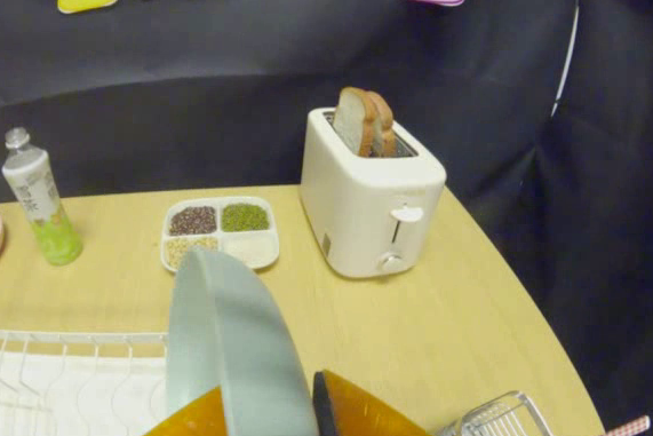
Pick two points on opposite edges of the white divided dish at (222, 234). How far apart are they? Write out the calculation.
Actual span ≈ 16.7 cm
Opposite edges: (162, 236), (277, 231)
Span in the image = √((277 − 162)² + (236 − 231)²) = 115 px
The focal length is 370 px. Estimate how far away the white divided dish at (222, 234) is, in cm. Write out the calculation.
Distance from the camera = focal length × actual span ÷ span in the image = 370 × 16.7 ÷ 115 = 53.7 cm
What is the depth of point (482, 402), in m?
0.326
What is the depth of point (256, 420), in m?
0.083
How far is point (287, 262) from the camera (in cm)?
50.0
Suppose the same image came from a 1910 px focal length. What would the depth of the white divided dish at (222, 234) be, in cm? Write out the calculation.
Distance from the camera = focal length × actual span ÷ span in the image = 1910 × 16.7 ÷ 115 = 277.4 cm
